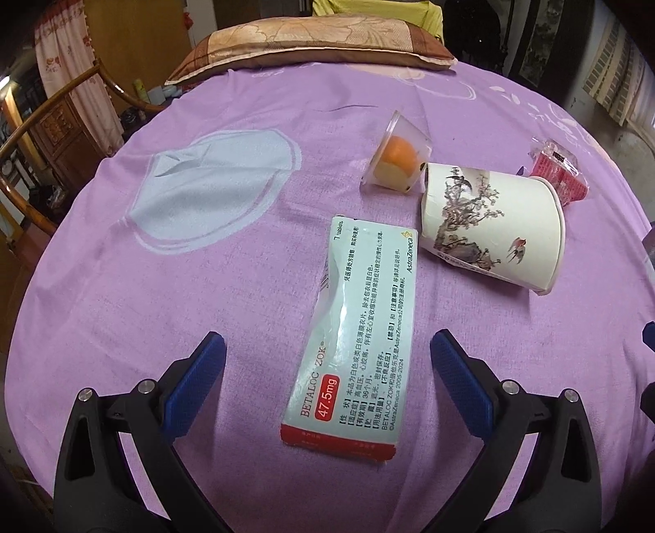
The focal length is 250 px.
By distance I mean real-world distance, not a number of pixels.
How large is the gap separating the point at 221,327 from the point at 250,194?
93 mm

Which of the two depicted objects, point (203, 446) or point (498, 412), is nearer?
point (498, 412)

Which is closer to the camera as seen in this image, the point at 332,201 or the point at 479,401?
the point at 479,401

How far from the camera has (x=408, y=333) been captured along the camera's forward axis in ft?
0.316

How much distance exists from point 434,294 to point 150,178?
0.806ft

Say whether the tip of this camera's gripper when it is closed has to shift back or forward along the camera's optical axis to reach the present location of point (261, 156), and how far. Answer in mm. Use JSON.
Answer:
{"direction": "forward", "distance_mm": 58}

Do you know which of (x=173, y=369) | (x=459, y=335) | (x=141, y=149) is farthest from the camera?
(x=141, y=149)

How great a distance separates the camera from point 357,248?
0.383 feet

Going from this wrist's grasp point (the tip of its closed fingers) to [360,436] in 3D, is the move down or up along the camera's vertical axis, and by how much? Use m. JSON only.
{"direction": "down", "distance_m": 0.029}

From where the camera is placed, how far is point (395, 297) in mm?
104

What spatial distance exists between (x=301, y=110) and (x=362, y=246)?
0.667ft

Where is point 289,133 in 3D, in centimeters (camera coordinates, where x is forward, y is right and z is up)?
(21.0, -3.6, 11.9)

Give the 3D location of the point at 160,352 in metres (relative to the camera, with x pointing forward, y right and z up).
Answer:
(0.107, -0.090, -0.048)

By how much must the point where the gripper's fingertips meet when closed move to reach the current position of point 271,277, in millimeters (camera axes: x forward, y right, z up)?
(1, -30, 27)

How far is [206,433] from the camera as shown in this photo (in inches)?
3.45

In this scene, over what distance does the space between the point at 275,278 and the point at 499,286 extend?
0.129m

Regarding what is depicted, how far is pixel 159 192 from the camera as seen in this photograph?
17.0 centimetres

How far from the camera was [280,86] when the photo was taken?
0.293 m

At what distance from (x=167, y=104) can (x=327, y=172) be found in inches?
74.69

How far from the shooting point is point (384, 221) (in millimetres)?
150

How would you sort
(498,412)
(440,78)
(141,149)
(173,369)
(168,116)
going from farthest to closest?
1. (440,78)
2. (168,116)
3. (141,149)
4. (173,369)
5. (498,412)

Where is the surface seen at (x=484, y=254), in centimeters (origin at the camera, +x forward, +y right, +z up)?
(11.0, 7.9, 0.4)

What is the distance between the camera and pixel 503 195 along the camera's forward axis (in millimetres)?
108

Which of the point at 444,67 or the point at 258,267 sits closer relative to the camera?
the point at 258,267

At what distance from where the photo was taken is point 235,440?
0.286ft

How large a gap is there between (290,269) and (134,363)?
0.352 feet

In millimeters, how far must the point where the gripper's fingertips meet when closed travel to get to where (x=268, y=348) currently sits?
34
